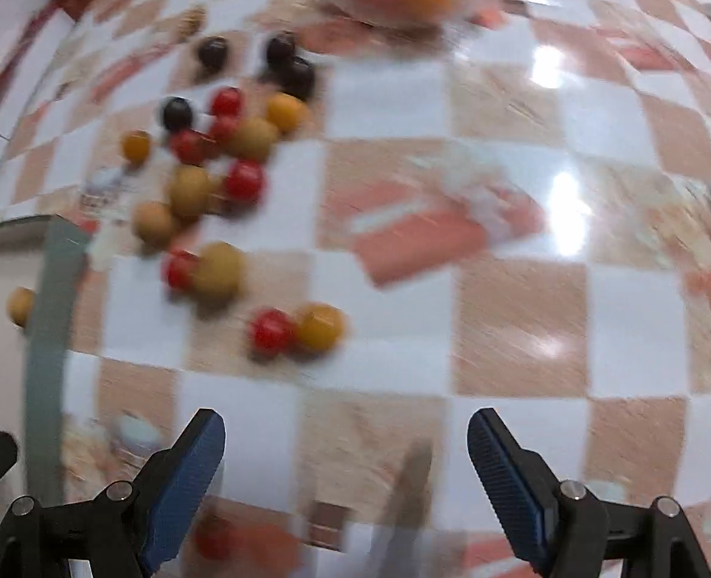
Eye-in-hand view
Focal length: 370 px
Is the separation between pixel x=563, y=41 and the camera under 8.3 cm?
No
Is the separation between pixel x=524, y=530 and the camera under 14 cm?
Yes
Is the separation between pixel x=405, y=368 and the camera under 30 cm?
Yes
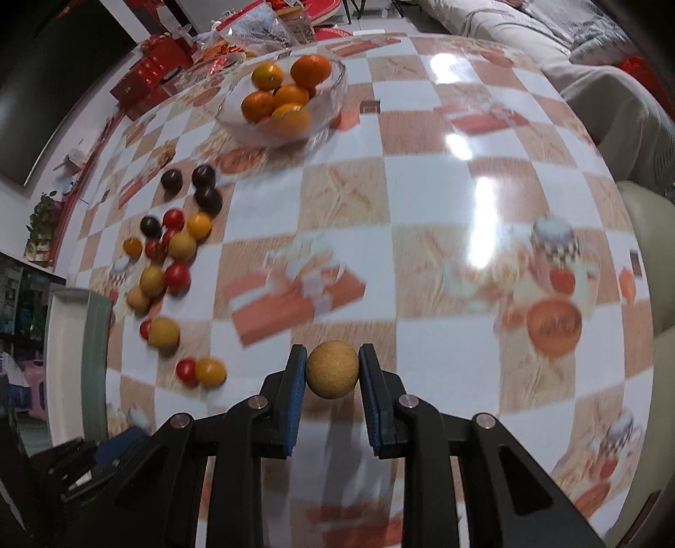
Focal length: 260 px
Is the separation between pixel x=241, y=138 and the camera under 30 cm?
Yes
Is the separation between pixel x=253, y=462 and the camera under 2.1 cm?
No
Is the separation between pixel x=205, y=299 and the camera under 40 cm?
Yes
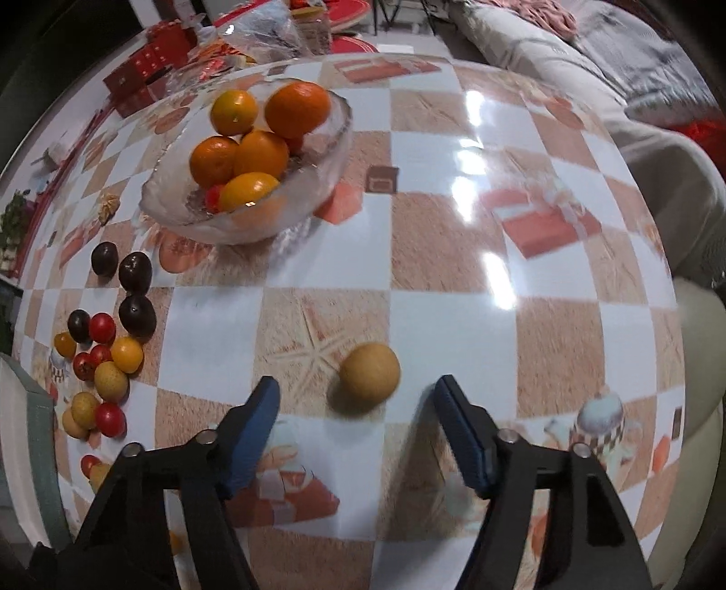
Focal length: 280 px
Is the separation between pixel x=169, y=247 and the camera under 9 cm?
No
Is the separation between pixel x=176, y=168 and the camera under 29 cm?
Yes
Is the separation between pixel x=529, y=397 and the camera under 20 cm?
Yes
